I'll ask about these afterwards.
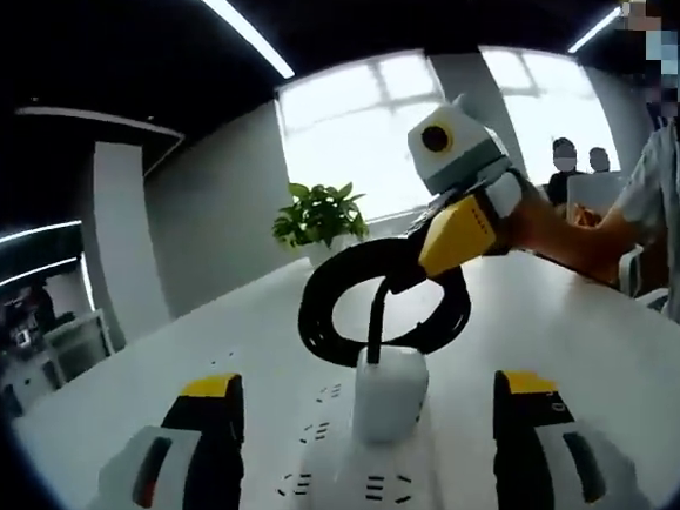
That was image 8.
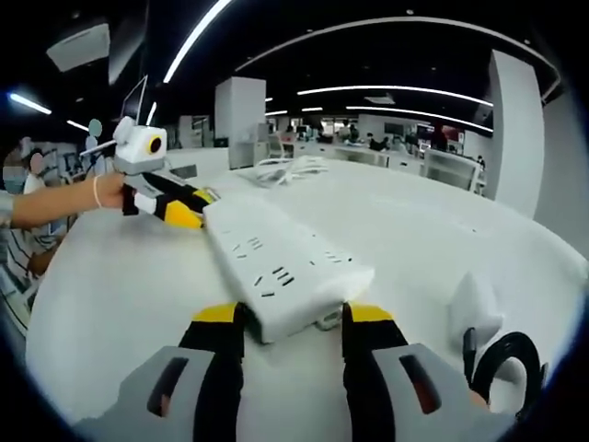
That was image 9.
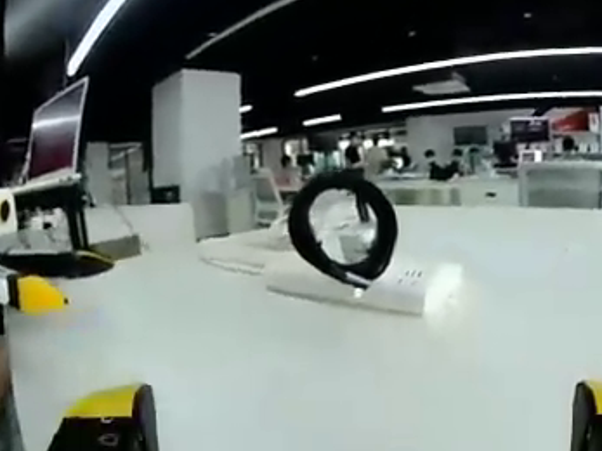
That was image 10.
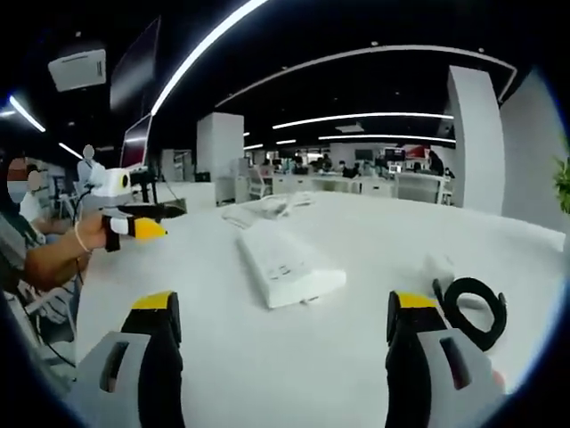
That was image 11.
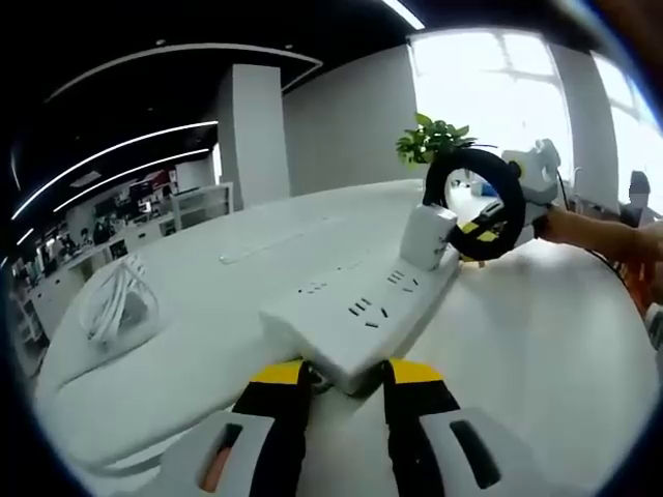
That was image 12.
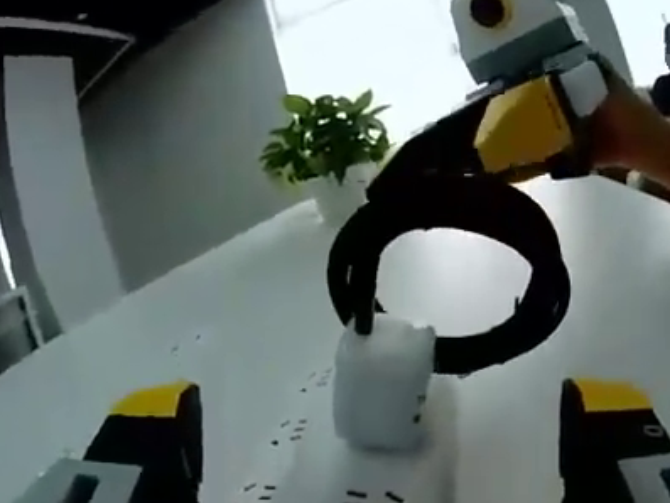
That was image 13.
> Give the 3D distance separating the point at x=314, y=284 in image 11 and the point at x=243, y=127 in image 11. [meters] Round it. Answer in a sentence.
The vector from the point at x=314, y=284 in image 11 to the point at x=243, y=127 in image 11 has a length of 5.3 m.
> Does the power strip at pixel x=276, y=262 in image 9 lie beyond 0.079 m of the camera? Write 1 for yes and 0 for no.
1
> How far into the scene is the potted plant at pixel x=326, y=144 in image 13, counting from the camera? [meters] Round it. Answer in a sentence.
Relative to the camera, the potted plant at pixel x=326, y=144 in image 13 sits at a depth of 0.9 m.
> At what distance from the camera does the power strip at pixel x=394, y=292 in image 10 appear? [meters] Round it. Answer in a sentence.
The image puts the power strip at pixel x=394, y=292 in image 10 at a depth of 0.3 m.
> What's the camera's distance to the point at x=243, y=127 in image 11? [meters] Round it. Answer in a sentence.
The camera is separated from the point at x=243, y=127 in image 11 by 4.8 m.
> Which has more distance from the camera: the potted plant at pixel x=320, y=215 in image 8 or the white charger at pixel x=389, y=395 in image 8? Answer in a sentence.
Ranking the white charger at pixel x=389, y=395 in image 8 and the potted plant at pixel x=320, y=215 in image 8 by depth, the farther comes out as the potted plant.
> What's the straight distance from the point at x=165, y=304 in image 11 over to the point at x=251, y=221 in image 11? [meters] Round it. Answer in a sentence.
A string stretched from the point at x=165, y=304 in image 11 to the point at x=251, y=221 in image 11 would measure 0.4 m.
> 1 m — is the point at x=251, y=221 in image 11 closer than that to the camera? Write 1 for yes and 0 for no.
1
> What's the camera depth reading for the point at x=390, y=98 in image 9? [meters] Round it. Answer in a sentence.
Relative to the camera, the point at x=390, y=98 in image 9 sits at a depth of 3.9 m.
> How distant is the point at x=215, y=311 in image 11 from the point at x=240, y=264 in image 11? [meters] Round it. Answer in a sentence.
The real-world distance between the point at x=240, y=264 in image 11 and the point at x=215, y=311 in image 11 is approximately 0.1 m.
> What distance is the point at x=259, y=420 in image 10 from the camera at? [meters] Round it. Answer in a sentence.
The estimated depth of the point at x=259, y=420 in image 10 from the camera is 0.2 m.
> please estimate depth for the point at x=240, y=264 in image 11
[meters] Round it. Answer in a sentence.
From the lens, the point at x=240, y=264 in image 11 is about 0.3 m away.
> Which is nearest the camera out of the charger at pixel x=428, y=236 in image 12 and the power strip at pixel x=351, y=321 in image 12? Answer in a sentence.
Weighing the charger at pixel x=428, y=236 in image 12 against the power strip at pixel x=351, y=321 in image 12 for camera distance, the nearer is the power strip.
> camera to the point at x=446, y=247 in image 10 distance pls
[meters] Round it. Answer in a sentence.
The camera sees the point at x=446, y=247 in image 10 at a depth of 0.6 m.
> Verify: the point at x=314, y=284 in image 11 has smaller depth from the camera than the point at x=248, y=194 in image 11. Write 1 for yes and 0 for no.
1
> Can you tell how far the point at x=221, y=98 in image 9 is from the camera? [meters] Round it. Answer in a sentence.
The point at x=221, y=98 in image 9 is at a depth of 3.9 m.
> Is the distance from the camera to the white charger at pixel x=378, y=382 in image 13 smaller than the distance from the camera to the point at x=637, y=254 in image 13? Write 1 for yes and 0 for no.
1
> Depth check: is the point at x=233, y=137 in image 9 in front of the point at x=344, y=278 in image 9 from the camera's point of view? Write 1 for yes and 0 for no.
0
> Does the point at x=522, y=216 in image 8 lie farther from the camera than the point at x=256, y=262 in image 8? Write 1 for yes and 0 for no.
0
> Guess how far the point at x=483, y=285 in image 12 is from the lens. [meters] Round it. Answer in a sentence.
The image puts the point at x=483, y=285 in image 12 at a depth of 0.2 m.
